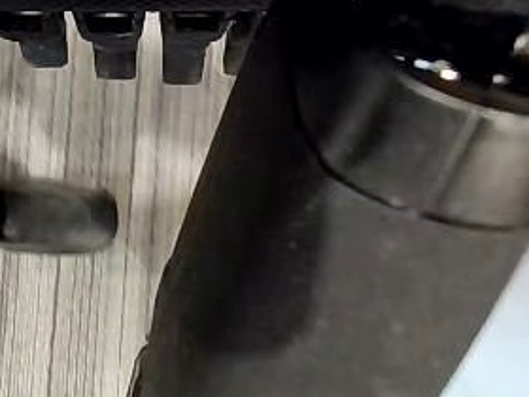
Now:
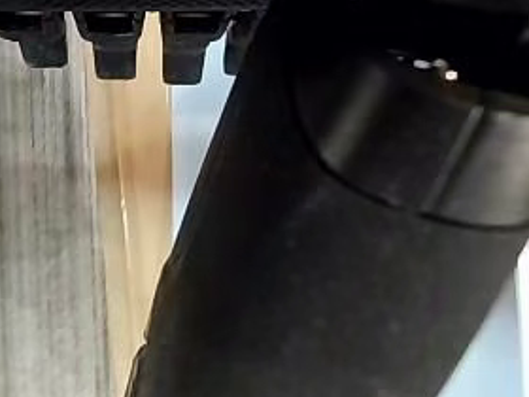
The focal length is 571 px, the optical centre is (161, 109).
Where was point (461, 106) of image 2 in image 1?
on the gripper
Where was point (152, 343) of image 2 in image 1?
on the gripper
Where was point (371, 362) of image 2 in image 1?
on the gripper
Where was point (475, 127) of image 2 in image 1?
on the gripper
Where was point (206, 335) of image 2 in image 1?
on the gripper
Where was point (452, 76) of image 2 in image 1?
on the gripper
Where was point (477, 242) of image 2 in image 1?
on the gripper
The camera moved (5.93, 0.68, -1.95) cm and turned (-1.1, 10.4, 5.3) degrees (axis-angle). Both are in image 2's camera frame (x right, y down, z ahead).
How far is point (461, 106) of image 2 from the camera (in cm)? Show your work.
Match in image 1: it moves with the camera, so can't triangulate
Depth ~ 6.5 cm
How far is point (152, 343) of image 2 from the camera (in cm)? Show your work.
Match in image 1: it moves with the camera, so can't triangulate
Depth ~ 10.1 cm
